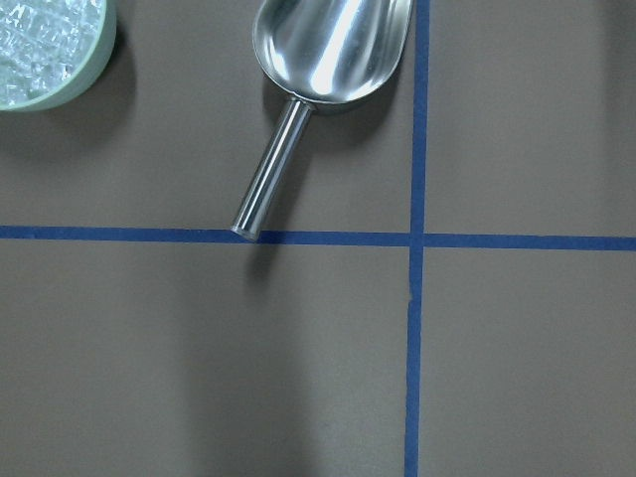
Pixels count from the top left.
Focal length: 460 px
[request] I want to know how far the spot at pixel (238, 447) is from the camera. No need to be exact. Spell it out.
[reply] Thirty-four centimetres.
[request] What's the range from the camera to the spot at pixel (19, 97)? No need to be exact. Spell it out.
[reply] Thirty-one centimetres.
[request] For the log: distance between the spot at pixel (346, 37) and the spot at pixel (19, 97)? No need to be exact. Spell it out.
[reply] Twenty-two centimetres.
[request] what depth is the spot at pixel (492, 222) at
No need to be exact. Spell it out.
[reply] Thirty-three centimetres.
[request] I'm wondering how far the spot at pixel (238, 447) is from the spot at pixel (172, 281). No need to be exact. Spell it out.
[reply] Thirteen centimetres.
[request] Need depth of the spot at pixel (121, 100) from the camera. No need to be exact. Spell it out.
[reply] Thirty-four centimetres.
